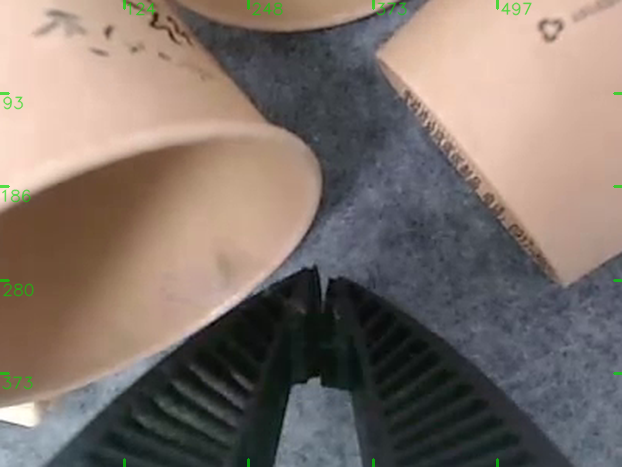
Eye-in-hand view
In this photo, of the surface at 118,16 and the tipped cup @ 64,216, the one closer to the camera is the surface at 118,16.
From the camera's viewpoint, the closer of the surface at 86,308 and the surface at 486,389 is the surface at 486,389.
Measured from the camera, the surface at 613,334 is 14 cm away.
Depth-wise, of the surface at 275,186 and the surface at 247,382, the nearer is the surface at 247,382.
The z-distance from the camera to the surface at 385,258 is 15 cm.
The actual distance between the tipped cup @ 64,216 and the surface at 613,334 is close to 12 cm.
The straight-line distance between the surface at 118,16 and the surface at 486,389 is 8 cm.
